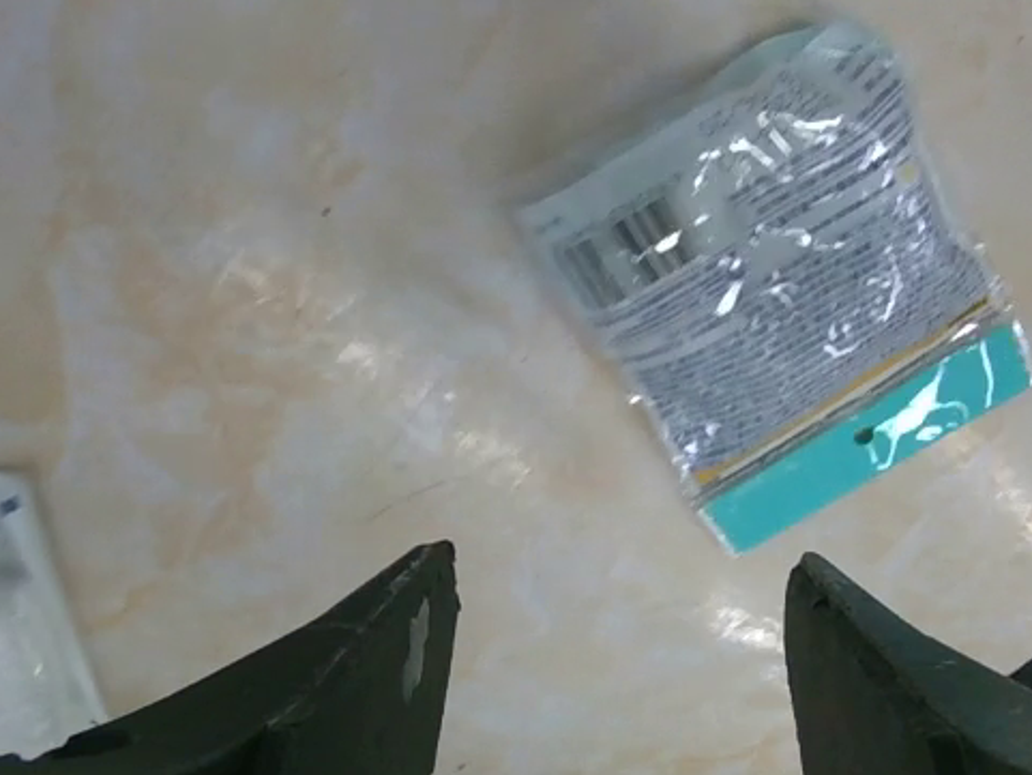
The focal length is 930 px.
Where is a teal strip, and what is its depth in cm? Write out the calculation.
Location: (979, 376)
Edges: (715, 531), (1024, 350)
Span in pixels = sqrt((1024 - 715)^2 + (531 - 350)^2) = 358 px
Physical span: about 7.8 cm
Depth = focal length * physical span / span in pixels = 930 * 7.8 / 358 = 20.3 cm
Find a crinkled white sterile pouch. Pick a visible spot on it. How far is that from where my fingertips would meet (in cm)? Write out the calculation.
Where the fingertips would meet: at (611, 578), depth: about 14.9 cm
Crinkled white sterile pouch: at (782, 290), depth: about 17.6 cm
Ahead = object depth - fingertip depth = 17.6 - 14.9 = 2.7 cm
Right of the fingertips: about 3.2 cm
Down from the fingertips: about -5.1 cm
Distance = sqrt(ahead^2 + right^2 + down^2) = sqrt(2.7^2 + 3.2^2 + (-5.1)^2) = 6.6 cm
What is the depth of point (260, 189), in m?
0.166
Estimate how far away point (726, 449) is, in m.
0.200
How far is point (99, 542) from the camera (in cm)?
20.1
